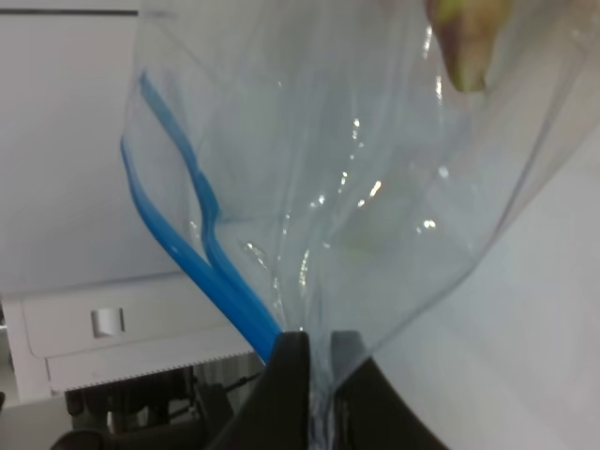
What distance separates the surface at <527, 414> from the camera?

approx. 9.9 cm

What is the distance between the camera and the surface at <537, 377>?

approx. 9.6 cm

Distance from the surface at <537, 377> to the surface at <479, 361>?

approx. 14.6 cm

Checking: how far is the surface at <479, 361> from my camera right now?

approx. 23.6 cm

